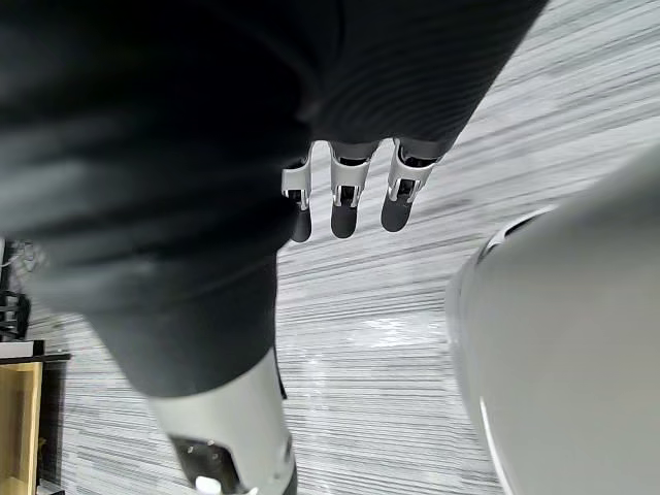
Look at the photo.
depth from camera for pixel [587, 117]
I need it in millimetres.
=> approximately 480 millimetres
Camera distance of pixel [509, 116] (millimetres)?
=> approximately 539 millimetres
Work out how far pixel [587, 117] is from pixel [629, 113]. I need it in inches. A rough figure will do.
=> approximately 2 inches
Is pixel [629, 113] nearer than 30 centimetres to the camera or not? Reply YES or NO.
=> NO
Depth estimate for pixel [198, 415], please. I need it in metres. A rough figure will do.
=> approximately 0.07 metres
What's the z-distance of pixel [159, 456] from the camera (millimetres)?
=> approximately 972 millimetres
